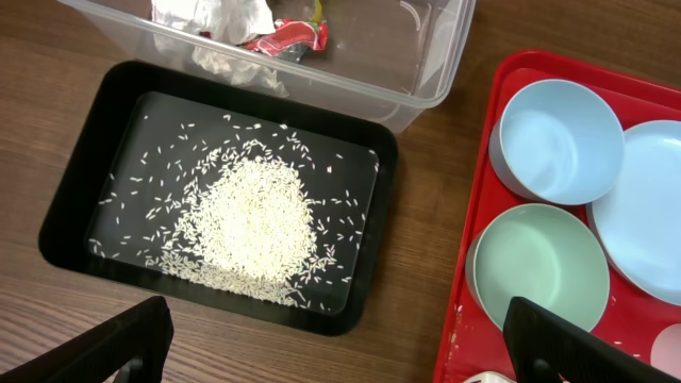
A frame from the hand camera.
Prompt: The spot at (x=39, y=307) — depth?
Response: 30.4 cm

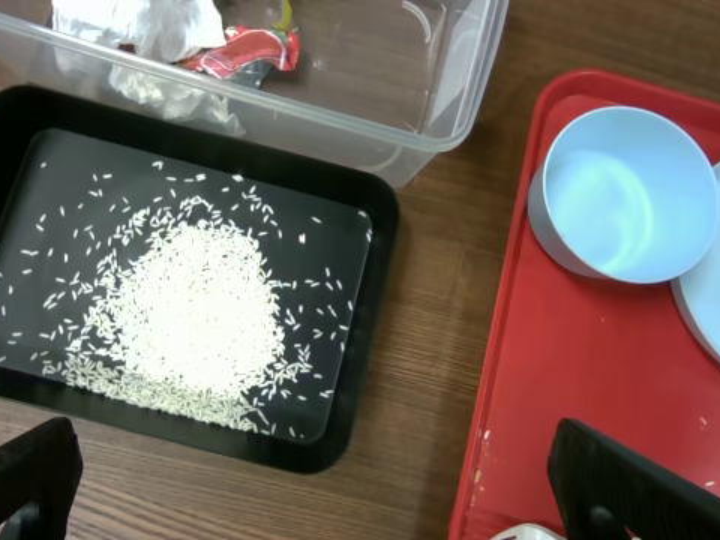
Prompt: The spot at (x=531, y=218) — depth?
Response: 35.4 cm

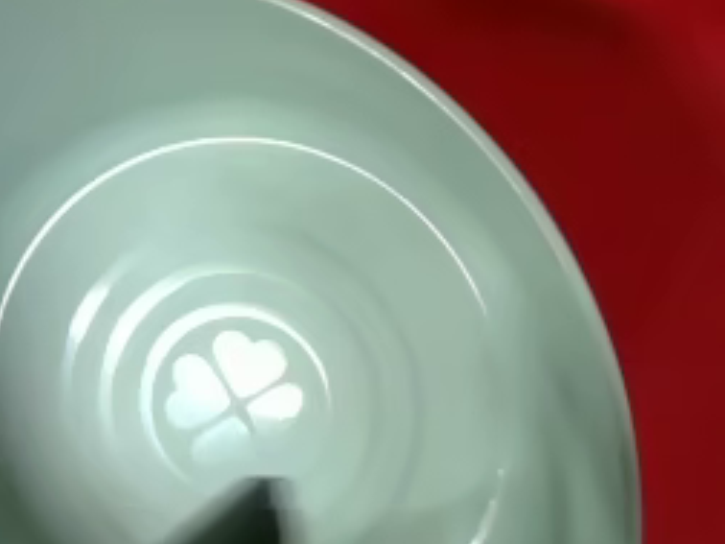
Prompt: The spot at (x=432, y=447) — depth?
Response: 15.1 cm

